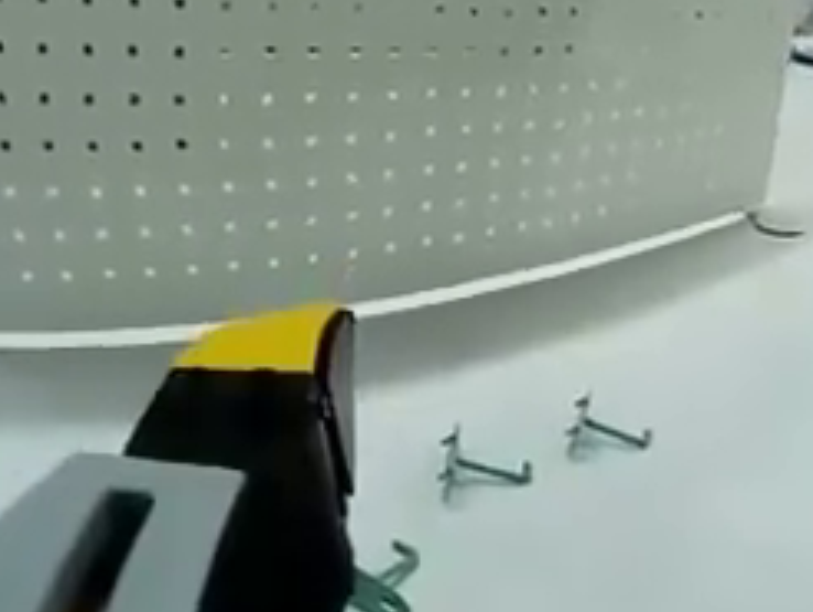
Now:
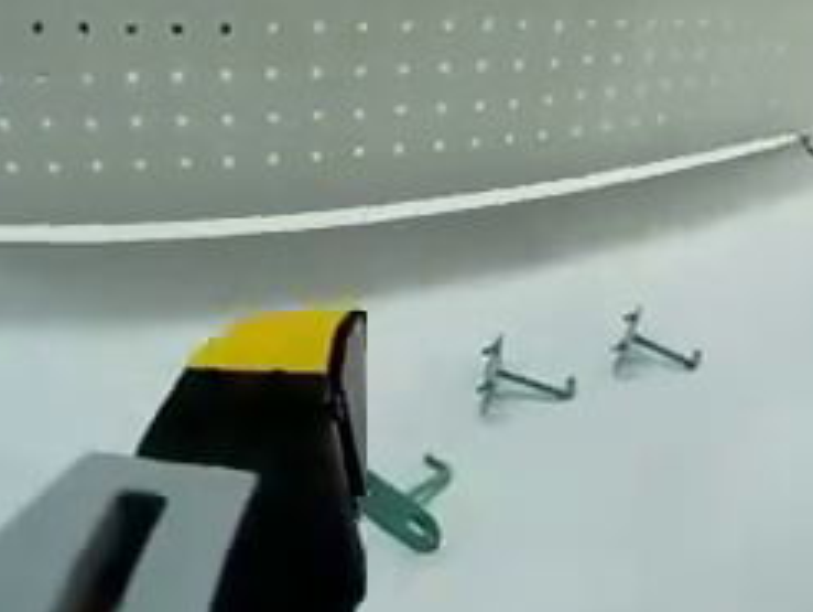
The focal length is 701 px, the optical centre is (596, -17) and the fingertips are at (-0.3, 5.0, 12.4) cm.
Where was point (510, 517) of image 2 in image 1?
[477, 596]
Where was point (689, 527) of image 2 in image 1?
[648, 596]
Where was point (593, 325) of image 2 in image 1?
[545, 412]
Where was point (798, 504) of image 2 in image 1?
[763, 571]
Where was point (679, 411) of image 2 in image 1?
[634, 490]
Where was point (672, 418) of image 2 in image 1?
[628, 496]
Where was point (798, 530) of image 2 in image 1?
[765, 596]
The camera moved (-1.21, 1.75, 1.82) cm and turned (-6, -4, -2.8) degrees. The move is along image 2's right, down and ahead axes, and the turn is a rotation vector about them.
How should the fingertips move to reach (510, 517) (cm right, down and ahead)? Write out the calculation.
Same point in image 1: (477, 596)
Lens distortion: too large to triangulate
Estimated depth ≈ 20.8 cm
Right of the camera ≈ -3.3 cm
Down from the camera ≈ 20.3 cm
From the fingertips = (right, down, depth) - fingertips = (-3.3, 20.3, 20.8) - (-0.3, 5.0, 12.4) = (-3.0, 15.3, 8.4) cm
Between the fingers? no
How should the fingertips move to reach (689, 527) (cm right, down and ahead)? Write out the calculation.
Same point in image 1: (648, 596)
Lens distortion: too large to triangulate
Estimated depth ≈ 21.2 cm
Right of the camera ≈ 3.6 cm
Down from the camera ≈ 21.3 cm
From the fingertips = (right, down, depth) - fingertips = (3.6, 21.3, 21.2) - (-0.3, 5.0, 12.4) = (3.9, 16.3, 8.8) cm
Between the fingers? no
